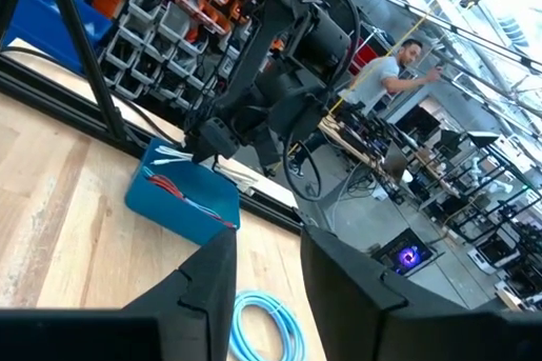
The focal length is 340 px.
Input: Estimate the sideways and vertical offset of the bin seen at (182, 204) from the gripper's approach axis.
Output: Shift 9.0 centimeters left and 16.1 centimeters down.
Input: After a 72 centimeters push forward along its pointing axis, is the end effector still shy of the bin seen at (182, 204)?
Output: No.
